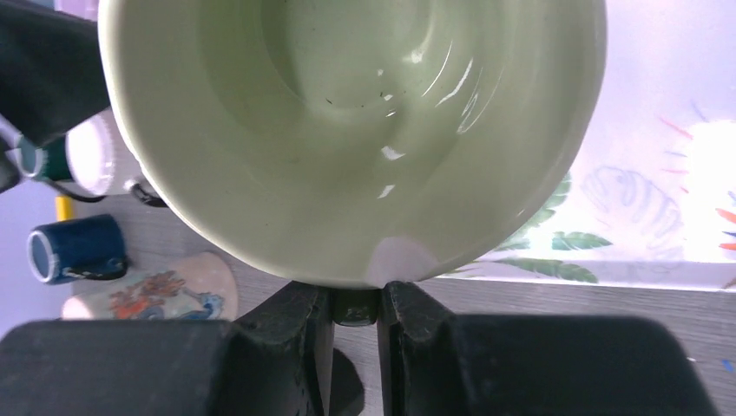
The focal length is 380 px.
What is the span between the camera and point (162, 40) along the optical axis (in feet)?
0.309

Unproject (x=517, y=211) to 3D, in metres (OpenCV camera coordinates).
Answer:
(0.042, 0.000, 0.101)

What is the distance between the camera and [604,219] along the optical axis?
225 mm

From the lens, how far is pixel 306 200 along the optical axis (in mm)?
120

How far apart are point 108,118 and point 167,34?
12.72 inches

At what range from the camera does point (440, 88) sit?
127mm

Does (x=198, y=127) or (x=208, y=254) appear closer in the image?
(x=198, y=127)

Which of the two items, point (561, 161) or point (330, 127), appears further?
point (330, 127)

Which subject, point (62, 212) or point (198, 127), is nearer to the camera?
point (198, 127)

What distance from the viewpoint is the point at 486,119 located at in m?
0.114

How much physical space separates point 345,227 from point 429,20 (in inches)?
3.03

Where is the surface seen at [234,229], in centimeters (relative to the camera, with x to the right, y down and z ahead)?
(-3.6, 0.5, 10.5)

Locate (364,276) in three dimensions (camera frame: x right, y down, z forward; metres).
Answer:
(0.000, 0.018, 0.107)

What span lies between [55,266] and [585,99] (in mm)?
593

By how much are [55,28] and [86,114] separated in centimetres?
3.3

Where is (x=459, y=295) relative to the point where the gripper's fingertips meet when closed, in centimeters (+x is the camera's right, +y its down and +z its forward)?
(7.6, 4.5, 13.6)

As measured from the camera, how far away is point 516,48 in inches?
4.07

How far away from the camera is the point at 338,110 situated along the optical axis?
0.137 m

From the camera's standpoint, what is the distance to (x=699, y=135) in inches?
7.76

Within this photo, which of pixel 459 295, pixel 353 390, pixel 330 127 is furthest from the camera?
pixel 353 390

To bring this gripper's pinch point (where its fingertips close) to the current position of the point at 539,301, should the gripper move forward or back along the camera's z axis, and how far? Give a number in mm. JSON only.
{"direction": "forward", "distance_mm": 106}

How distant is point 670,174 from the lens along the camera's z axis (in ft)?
0.675

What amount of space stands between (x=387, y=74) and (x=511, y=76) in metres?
0.045

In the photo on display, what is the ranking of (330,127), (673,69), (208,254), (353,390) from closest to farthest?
(330,127) < (673,69) < (353,390) < (208,254)

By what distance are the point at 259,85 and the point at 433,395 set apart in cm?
11.4

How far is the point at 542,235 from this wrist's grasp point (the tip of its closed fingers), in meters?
0.153

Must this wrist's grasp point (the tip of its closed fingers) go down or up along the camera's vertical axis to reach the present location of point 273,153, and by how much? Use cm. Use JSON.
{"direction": "up", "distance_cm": 3.7}
